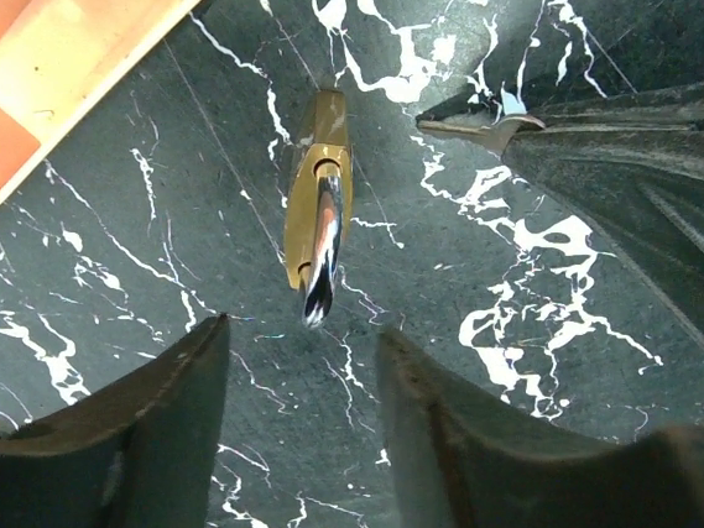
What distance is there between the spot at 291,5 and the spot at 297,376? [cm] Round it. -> 15
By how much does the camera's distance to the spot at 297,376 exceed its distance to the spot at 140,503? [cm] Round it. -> 17
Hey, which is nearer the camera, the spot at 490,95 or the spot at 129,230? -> spot at 490,95
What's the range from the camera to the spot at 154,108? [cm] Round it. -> 16
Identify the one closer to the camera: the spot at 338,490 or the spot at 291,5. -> spot at 291,5
